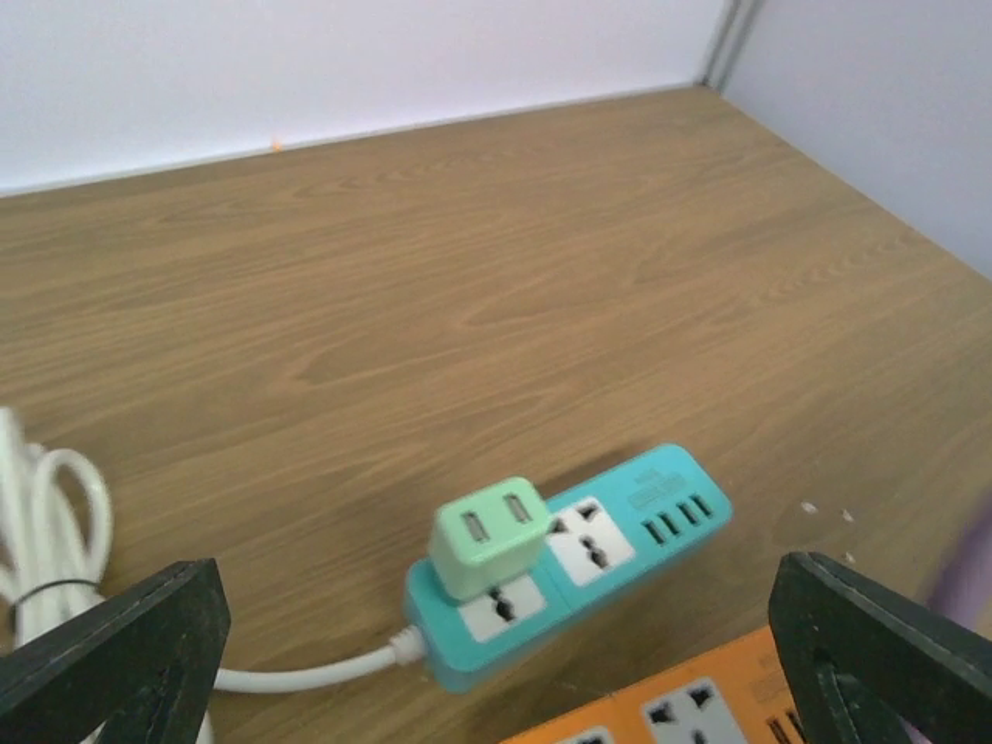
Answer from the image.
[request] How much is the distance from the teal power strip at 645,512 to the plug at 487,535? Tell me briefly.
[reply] About 10.1 centimeters.
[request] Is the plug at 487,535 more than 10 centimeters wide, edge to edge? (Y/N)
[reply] N
